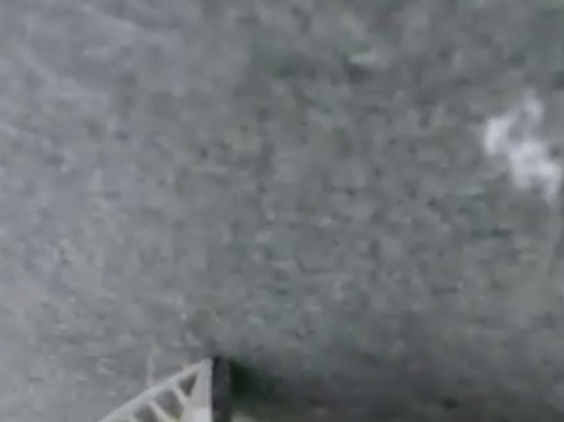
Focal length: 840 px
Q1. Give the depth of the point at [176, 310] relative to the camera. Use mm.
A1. 122

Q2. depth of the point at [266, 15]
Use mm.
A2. 88

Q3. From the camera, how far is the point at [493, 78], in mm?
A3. 82

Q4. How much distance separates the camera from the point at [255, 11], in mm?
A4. 88

